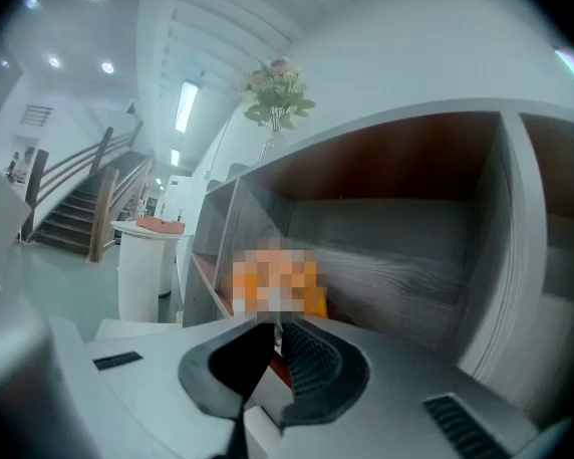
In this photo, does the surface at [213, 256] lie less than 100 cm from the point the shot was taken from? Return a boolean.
True
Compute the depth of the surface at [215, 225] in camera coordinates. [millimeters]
522 mm.
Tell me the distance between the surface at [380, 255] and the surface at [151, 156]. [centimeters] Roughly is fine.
Approximately 508 cm.
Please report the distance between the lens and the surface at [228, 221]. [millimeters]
It's roughly 250 mm from the lens.
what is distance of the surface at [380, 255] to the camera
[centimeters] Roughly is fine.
Estimated at 18 cm.
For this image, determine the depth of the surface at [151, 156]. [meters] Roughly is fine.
About 2.97 m.
